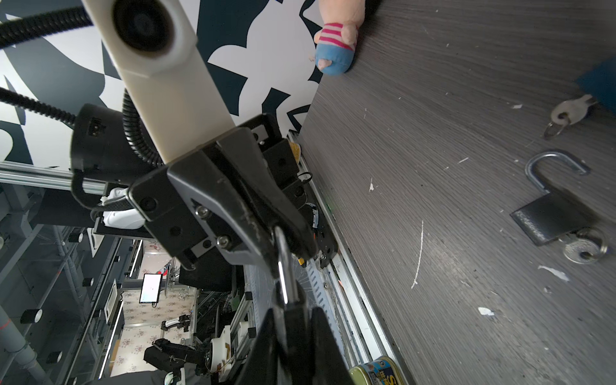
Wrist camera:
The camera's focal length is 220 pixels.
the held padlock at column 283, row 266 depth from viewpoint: 7.3 cm
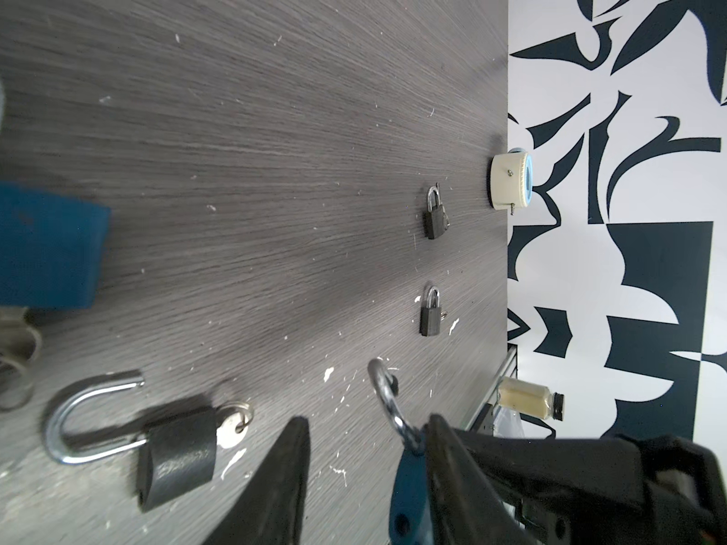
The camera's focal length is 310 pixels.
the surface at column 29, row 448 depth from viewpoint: 10.8 cm
